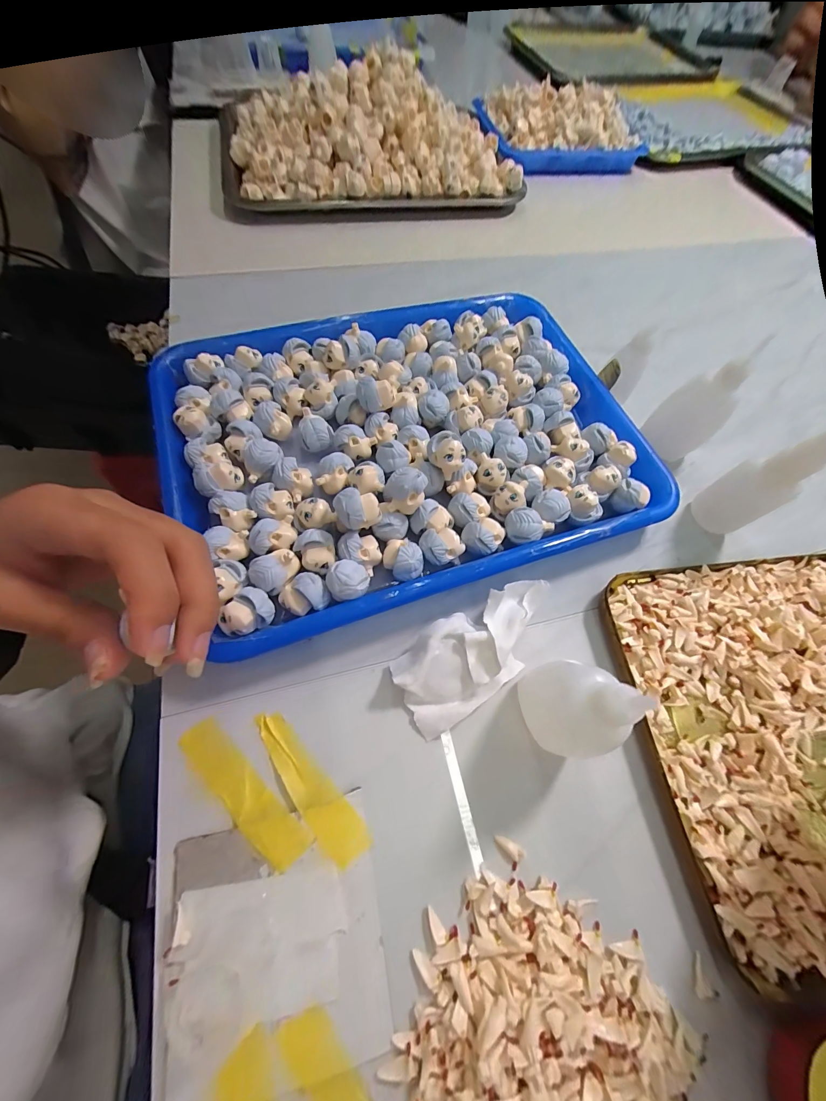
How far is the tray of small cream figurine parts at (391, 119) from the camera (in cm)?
42.1
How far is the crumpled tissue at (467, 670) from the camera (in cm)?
21.6
